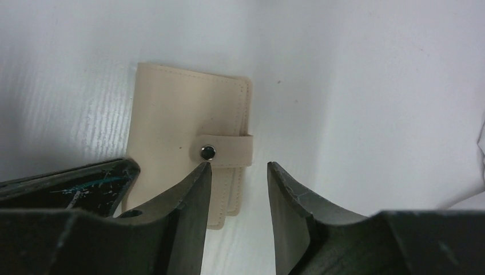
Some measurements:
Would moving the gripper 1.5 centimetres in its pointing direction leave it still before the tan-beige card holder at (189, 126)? Yes
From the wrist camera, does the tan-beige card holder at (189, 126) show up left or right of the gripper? Left.
